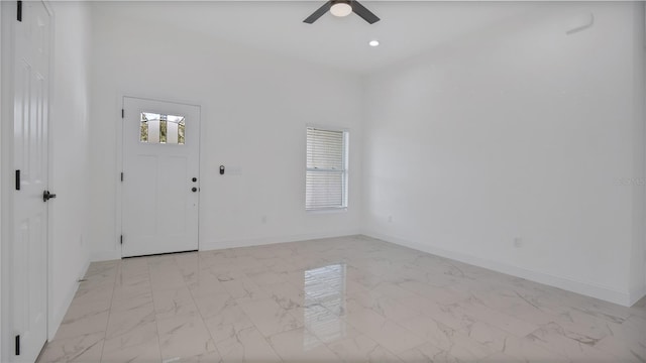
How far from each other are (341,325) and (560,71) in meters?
3.43

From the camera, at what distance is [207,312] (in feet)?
8.29

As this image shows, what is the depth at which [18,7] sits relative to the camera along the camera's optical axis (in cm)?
152

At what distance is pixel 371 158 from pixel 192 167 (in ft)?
10.1

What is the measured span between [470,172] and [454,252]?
113 cm

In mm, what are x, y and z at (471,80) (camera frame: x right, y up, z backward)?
(1993, 1358, -4125)

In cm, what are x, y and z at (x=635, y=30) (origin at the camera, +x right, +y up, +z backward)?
(290, 140, -286)

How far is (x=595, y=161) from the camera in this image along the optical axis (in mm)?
3041

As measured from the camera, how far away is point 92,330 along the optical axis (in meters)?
2.20

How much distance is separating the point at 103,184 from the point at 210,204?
1.31 metres

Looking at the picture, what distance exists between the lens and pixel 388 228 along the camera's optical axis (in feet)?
17.6

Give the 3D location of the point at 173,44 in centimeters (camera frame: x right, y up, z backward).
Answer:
(-204, 186, -419)

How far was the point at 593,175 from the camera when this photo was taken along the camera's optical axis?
120 inches

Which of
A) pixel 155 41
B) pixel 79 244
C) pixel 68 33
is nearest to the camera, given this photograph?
pixel 68 33

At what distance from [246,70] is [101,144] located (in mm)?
2227

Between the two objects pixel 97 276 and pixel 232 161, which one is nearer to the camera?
pixel 97 276

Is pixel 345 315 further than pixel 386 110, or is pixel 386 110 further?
pixel 386 110

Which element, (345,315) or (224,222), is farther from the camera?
(224,222)

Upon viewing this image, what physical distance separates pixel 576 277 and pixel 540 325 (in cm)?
117

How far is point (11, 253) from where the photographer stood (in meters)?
1.44

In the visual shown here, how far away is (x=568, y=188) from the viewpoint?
127 inches

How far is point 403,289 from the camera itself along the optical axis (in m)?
3.12

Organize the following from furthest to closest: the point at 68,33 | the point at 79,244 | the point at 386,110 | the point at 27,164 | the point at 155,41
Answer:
the point at 386,110, the point at 155,41, the point at 79,244, the point at 68,33, the point at 27,164
